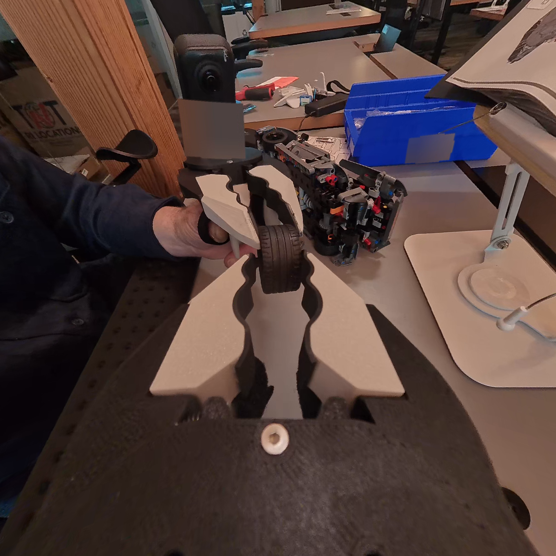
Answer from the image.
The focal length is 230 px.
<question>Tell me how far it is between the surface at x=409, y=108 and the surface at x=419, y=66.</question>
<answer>Looks like 0.459 metres.</answer>
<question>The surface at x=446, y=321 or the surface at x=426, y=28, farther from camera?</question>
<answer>It would be the surface at x=426, y=28.</answer>
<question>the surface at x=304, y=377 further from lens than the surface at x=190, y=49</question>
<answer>yes</answer>
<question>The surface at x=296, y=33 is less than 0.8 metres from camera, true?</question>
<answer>no</answer>
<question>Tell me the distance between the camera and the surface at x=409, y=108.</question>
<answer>Maybe 0.580 metres.</answer>
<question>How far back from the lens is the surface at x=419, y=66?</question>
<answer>Approximately 0.836 metres.</answer>
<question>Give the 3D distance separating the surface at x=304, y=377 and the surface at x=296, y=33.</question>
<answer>approx 1.915 metres</answer>
